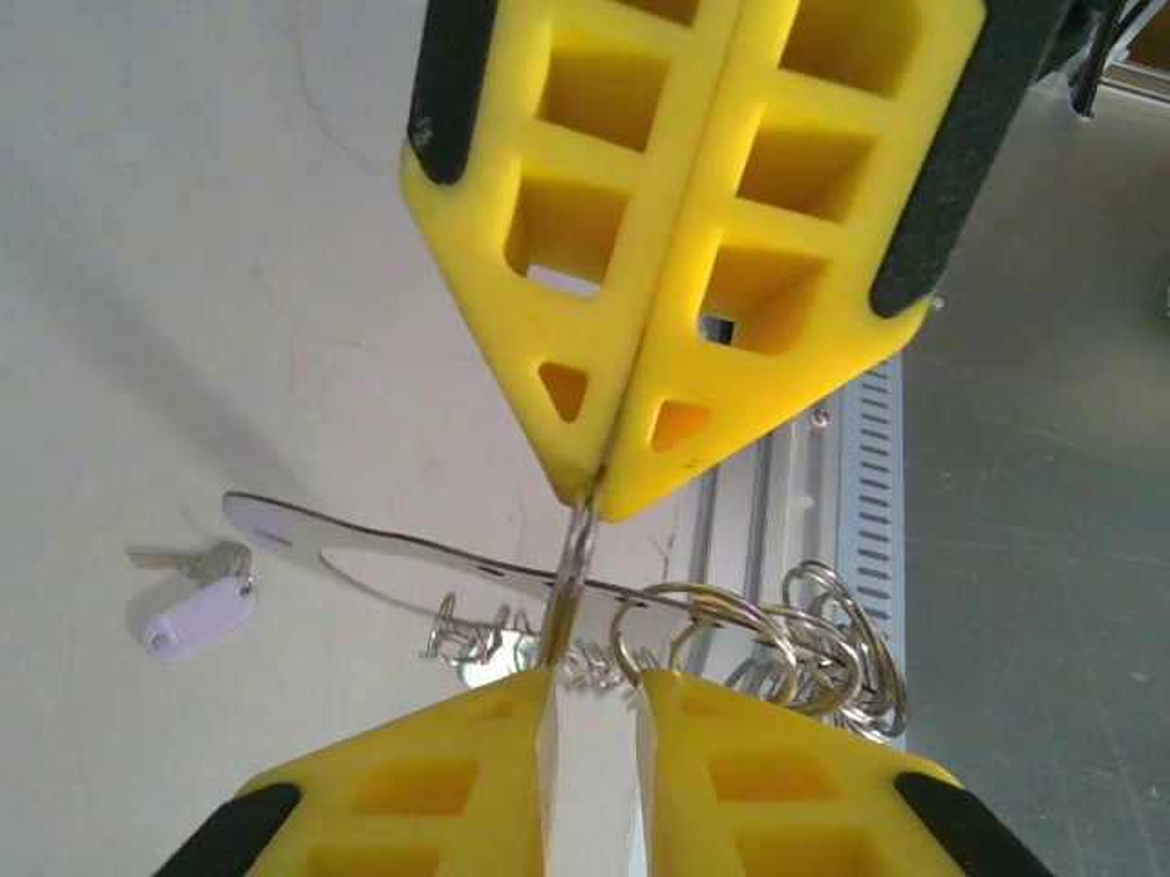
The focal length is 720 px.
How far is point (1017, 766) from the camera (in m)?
0.351
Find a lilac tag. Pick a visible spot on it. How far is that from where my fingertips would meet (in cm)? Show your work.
Where the fingertips would meet: at (598, 705), depth ~ 9.4 cm
Lilac tag: at (216, 607), depth ~ 32.3 cm
Ahead = object depth - fingertip depth = 32.3 - 9.4 = 22.9 cm
Right of the fingertips ~ -16.9 cm
Down from the fingertips ~ 4.2 cm
Distance = sqrt(ahead**2 + right**2 + down**2) = sqrt(22.9**2 + (-16.9)**2 + 4.2**2) = 28.8 cm
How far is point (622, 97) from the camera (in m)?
0.067
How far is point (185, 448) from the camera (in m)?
0.359
